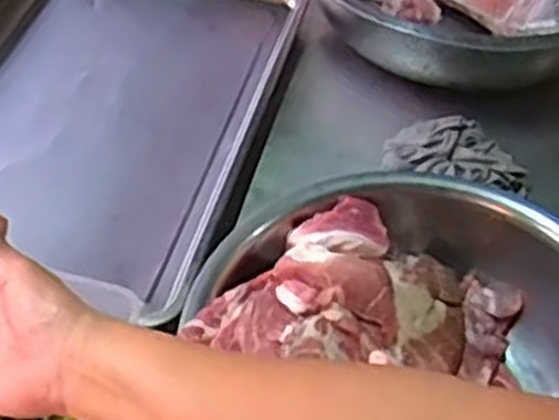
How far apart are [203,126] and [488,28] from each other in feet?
1.31

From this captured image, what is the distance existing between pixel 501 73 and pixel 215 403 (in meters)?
0.67

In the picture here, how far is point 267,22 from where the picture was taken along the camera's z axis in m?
1.13

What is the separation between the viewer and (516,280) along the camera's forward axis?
86.1 cm

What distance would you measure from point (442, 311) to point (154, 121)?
1.392 feet

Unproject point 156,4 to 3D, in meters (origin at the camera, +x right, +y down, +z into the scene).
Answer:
(-0.165, -0.274, 1.162)

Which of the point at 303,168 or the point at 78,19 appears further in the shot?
the point at 78,19

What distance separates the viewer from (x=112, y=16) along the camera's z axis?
1139 mm

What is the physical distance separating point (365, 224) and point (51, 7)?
23.68 inches

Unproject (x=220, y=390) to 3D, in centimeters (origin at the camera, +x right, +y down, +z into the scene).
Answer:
(-3.0, 9.1, 44.7)

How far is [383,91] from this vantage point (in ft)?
3.42

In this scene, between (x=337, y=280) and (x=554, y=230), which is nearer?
(x=337, y=280)

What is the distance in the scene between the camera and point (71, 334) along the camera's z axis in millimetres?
506

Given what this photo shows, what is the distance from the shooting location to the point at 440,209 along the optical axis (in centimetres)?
83.7

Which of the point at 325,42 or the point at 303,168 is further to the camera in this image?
the point at 325,42

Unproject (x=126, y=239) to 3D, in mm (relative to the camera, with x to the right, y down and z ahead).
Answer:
(-156, 29, 903)

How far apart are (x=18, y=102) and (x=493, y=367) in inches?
24.25

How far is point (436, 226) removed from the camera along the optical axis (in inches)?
33.61

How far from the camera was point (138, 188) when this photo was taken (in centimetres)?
95.2

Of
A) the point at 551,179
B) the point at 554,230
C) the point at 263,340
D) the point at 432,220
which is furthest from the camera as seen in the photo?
the point at 551,179

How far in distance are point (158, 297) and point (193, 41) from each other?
39.3 cm

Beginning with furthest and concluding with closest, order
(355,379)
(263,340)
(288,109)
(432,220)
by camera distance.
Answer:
1. (288,109)
2. (432,220)
3. (263,340)
4. (355,379)

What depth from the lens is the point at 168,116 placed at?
1022 mm
